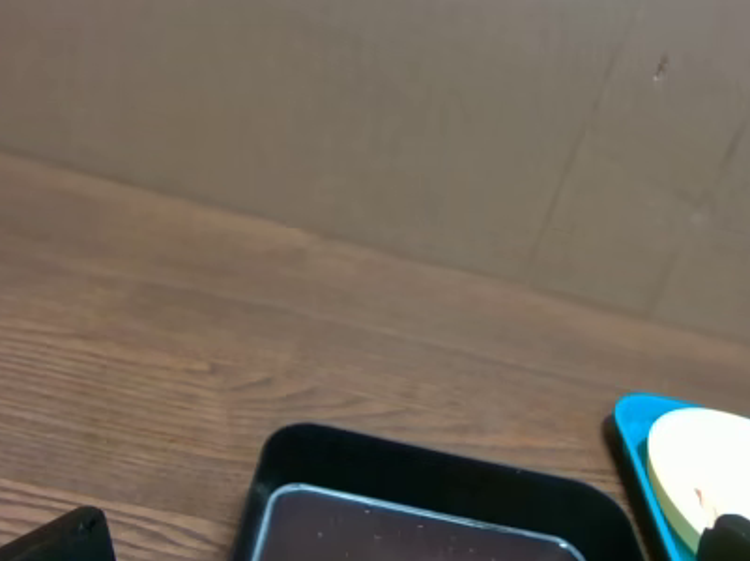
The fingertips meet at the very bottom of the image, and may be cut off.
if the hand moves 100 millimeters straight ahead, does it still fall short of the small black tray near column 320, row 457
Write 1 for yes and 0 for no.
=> 1
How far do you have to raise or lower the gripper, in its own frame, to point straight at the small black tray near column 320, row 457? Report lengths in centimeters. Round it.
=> 12 centimeters down
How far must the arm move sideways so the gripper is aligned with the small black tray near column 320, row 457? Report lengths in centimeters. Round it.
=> 4 centimeters to the left
